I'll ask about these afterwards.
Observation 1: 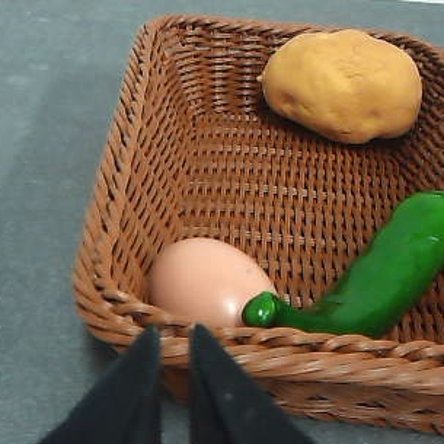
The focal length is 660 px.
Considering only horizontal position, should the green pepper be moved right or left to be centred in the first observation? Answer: left
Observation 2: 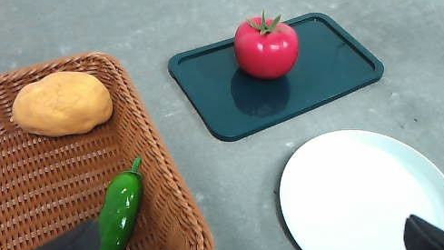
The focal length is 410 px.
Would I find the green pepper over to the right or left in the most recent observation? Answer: left
